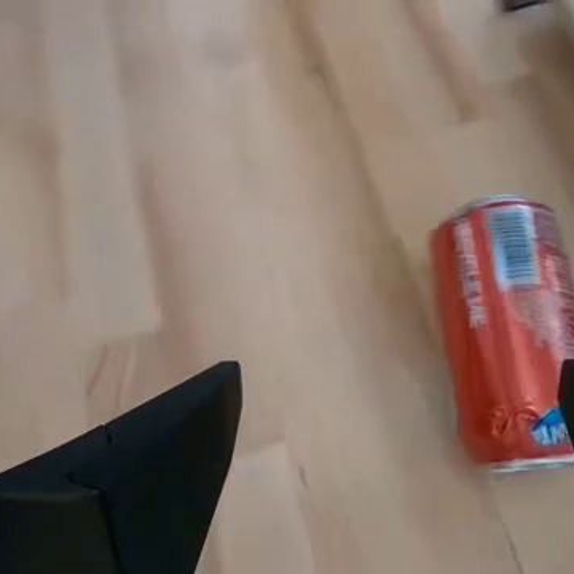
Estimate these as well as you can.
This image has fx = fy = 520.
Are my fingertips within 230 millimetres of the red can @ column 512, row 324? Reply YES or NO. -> YES
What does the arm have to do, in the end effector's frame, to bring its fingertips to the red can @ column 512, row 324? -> right: 55 millimetres, down: 36 millimetres and forward: 108 millimetres
